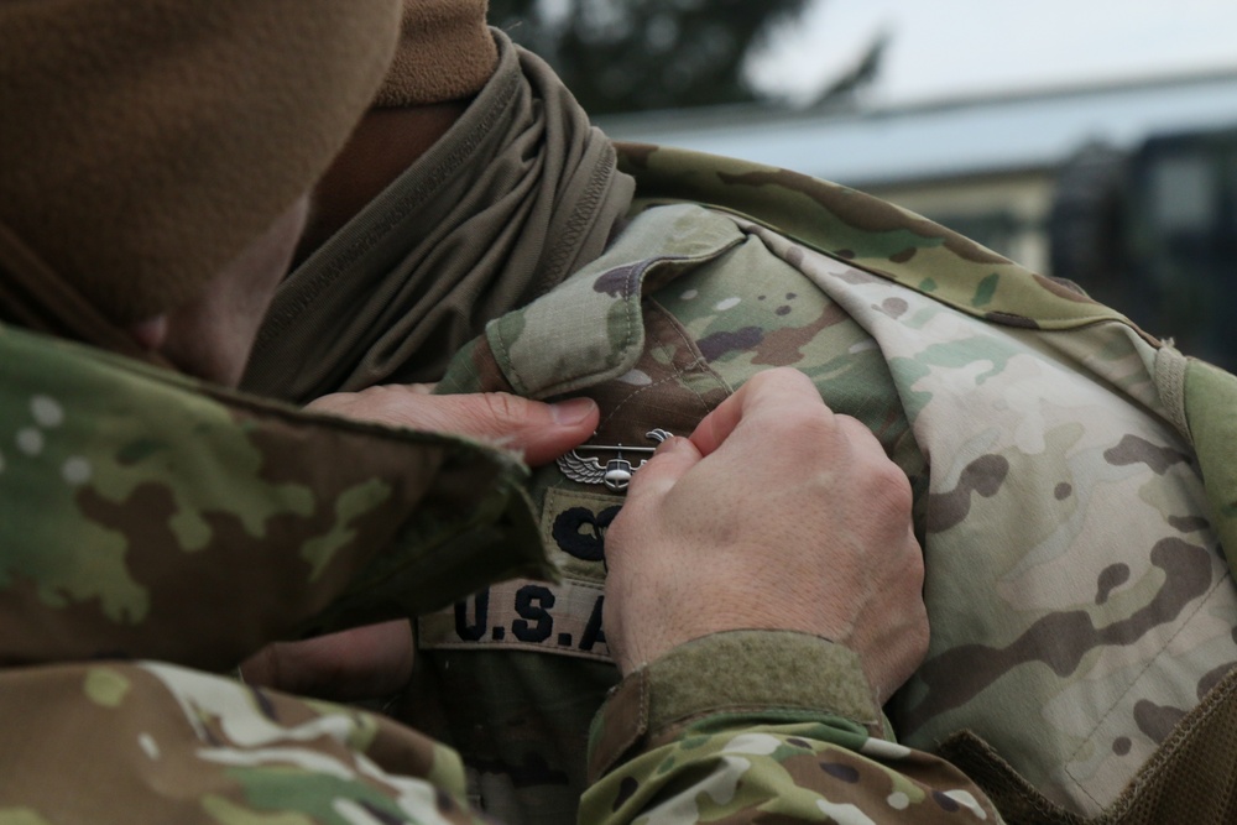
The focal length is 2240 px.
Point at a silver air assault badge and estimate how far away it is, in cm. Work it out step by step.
Location: (611, 468)
Opposite edges: (563, 474), (673, 434)
Size in the image = √((673 - 563)² + (474 - 434)²) = 117 px
Actual size ≈ 3.3 cm
Depth = focal length · actual size / size in the image = 2240 · 3.3 / 117 = 63.2 cm
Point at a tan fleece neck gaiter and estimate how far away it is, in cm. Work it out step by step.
Location: (450, 243)
Opposite edges: (254, 391), (588, 124)
Size in the image = √((588 - 254)² + (391 - 124)²) = 428 px
Actual size ≈ 12.8 cm
Depth = focal length · actual size / size in the image = 2240 · 12.8 / 428 = 67.0 cm
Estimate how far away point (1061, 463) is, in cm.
62.5
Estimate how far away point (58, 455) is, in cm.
44.6
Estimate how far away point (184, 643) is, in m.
0.462
